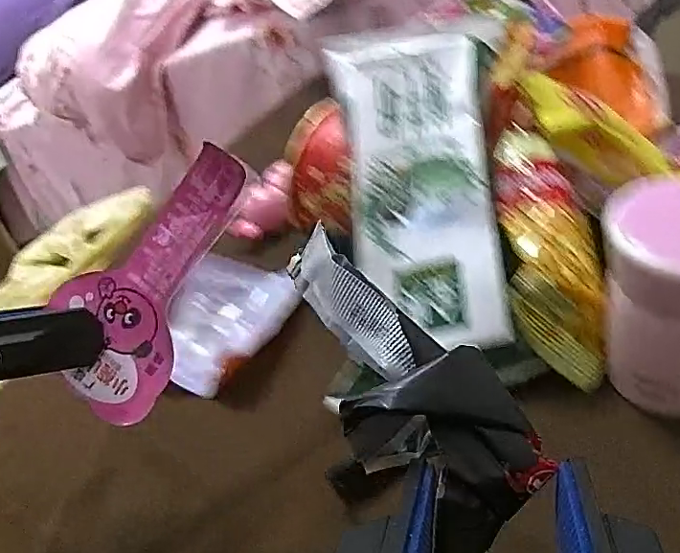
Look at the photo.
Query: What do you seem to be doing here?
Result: I seem to be picking up a wrapper from a cluttered brown surface.
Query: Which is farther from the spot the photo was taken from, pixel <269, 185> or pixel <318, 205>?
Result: pixel <269, 185>
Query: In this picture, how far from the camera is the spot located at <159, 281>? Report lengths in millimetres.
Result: 193
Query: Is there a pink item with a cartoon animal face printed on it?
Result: Yes, a pink item on the left has a cartoon animal face on it.
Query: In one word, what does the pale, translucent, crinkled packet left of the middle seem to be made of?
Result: Plastic
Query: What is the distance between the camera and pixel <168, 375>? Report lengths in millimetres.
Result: 195
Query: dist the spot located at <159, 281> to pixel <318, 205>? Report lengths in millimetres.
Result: 106
